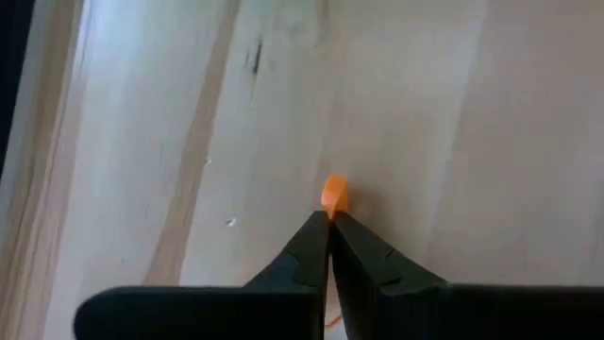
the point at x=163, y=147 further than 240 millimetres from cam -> No
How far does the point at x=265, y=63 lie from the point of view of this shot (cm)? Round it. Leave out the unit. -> 11
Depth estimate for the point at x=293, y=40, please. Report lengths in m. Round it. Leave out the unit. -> 0.11
